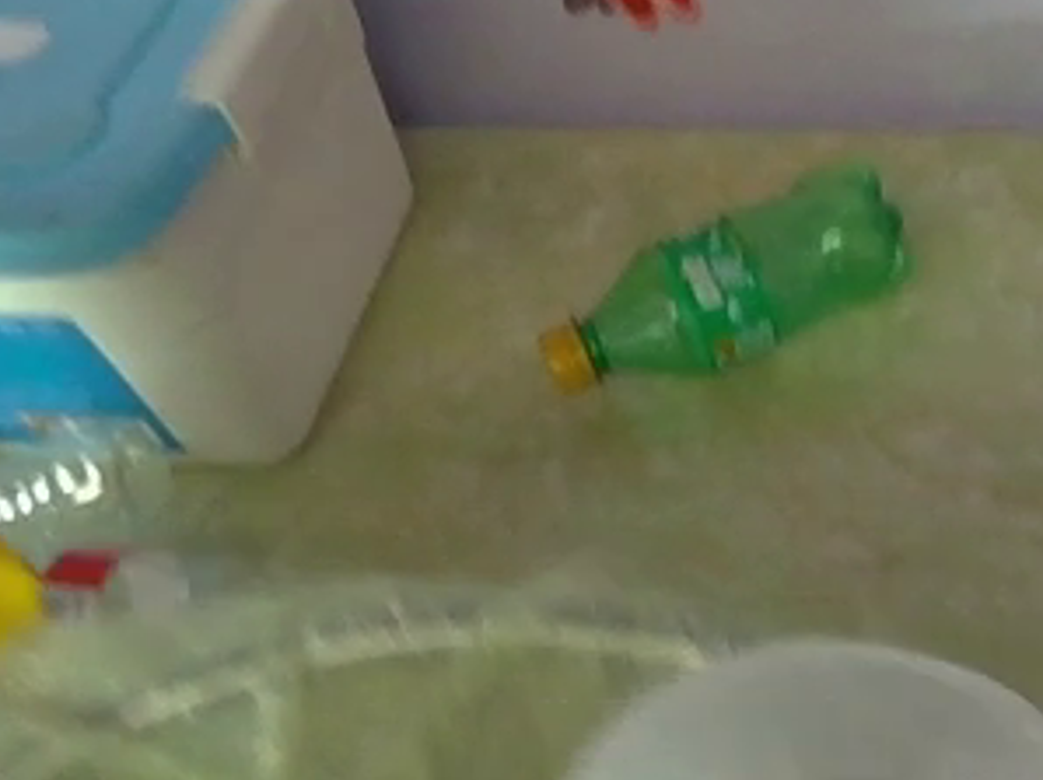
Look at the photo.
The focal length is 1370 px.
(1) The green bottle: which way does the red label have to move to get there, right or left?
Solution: right
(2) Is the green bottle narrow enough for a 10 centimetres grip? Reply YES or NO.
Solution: YES
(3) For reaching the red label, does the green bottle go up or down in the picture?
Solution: down
